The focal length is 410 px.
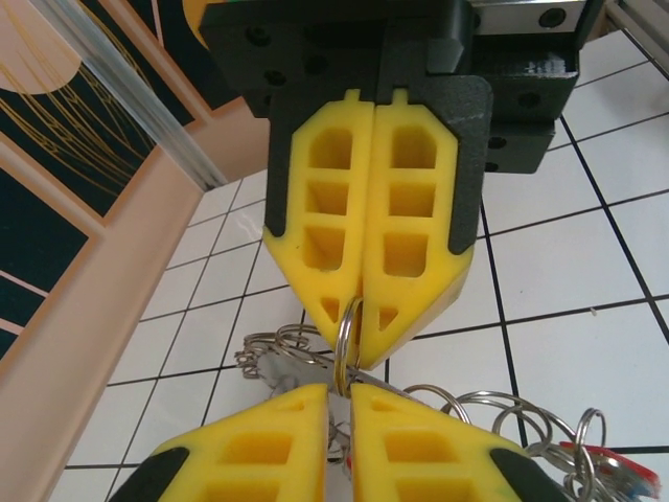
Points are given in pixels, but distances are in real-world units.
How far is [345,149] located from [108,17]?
2.481 ft

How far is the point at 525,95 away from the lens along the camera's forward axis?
0.119 metres

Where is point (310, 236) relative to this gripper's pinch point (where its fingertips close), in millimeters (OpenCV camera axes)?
(-7, -38, 11)

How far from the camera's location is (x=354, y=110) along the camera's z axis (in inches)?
3.88

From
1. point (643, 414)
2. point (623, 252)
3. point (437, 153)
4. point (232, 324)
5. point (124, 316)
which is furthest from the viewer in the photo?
point (124, 316)

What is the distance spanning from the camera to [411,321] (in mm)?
96

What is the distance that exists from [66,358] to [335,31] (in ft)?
1.972

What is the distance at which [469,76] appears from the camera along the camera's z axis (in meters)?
0.092

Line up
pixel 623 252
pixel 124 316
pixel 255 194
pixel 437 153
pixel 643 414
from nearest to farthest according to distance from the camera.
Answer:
pixel 437 153 → pixel 643 414 → pixel 623 252 → pixel 124 316 → pixel 255 194

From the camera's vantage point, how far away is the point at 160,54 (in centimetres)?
70.0

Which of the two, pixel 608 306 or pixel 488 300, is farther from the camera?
pixel 488 300

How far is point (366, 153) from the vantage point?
9.8 centimetres

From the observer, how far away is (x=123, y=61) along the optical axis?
2.314 ft

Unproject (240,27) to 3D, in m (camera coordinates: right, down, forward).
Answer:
(-0.024, -0.059, 0.107)

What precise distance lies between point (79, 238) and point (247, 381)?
0.368m

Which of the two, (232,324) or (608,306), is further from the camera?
(232,324)

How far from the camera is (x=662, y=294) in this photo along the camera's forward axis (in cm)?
28.9

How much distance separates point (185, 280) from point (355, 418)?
1.941 ft

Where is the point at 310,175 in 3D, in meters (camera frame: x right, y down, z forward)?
(-0.005, -0.019, 0.101)

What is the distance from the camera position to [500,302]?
1.136 ft

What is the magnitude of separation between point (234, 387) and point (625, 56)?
22.54 inches

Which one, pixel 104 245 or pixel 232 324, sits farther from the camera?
pixel 104 245

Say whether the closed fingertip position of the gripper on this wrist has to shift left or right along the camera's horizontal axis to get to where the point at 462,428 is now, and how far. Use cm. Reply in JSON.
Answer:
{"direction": "right", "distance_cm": 2.1}

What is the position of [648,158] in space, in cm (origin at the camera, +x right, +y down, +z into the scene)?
(28.4, -8.5, 36.7)

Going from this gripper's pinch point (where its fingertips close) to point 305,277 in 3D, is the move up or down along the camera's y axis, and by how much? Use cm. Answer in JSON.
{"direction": "up", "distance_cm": 2.8}

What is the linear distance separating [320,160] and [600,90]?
48.6 cm

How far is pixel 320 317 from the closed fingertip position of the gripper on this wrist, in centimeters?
2.0
